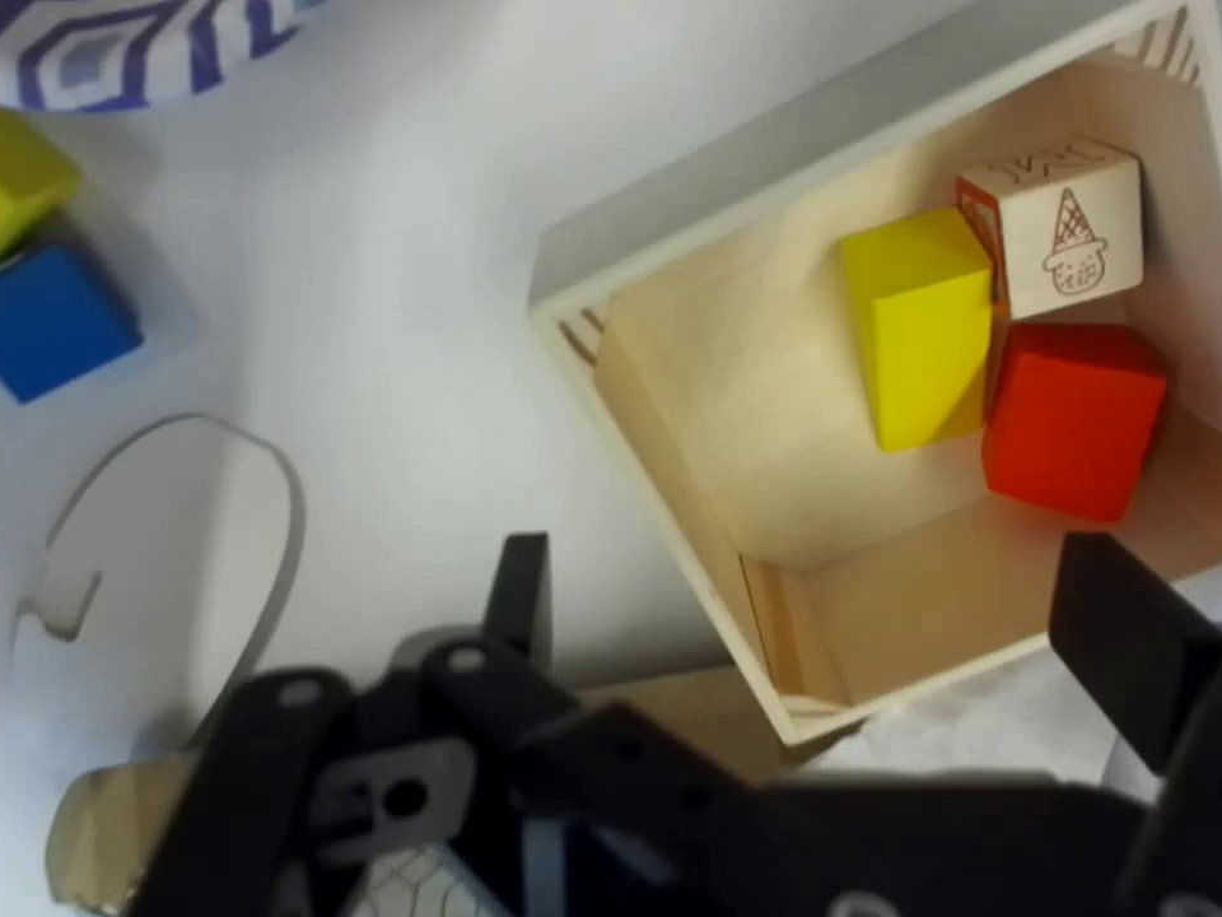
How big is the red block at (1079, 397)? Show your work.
True size: about 4.8 cm
Endpoints: (1053, 510), (1096, 325)
Apparent size = sqrt((1096 - 1053)^2 + (510 - 325)^2) = 190 px
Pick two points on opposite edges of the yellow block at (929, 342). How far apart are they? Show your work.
True size: about 6.1 cm
Endpoints: (904, 218), (950, 438)
Apparent size = sqrt((950 - 904)^2 + (438 - 218)^2) = 225 px
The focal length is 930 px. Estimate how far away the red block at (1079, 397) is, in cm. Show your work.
Distance from the camera = focal length * true size / apparent size = 930 * 4.8 / 190 = 23.5 cm
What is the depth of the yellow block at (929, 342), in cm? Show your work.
Distance from the camera = focal length * true size / apparent size = 930 * 6.1 / 225 = 25.2 cm
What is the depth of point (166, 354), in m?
0.246
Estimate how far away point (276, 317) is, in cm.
24.3
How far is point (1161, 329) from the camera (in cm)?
22.6
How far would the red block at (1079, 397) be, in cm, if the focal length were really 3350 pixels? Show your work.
Distance from the camera = focal length * true size / apparent size = 3350 * 4.8 / 190 = 84.6 cm
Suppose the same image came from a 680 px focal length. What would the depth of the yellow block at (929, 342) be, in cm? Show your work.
Distance from the camera = focal length * true size / apparent size = 680 * 6.1 / 225 = 18.4 cm
